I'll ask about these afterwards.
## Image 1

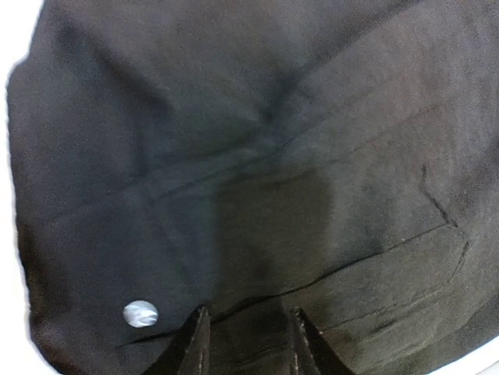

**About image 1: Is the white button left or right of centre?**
left

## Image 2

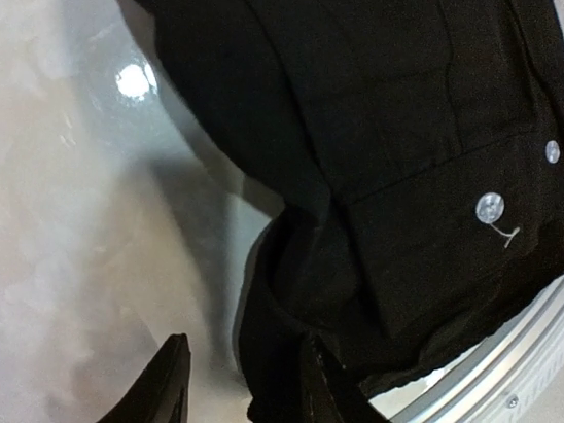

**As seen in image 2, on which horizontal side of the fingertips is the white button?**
right

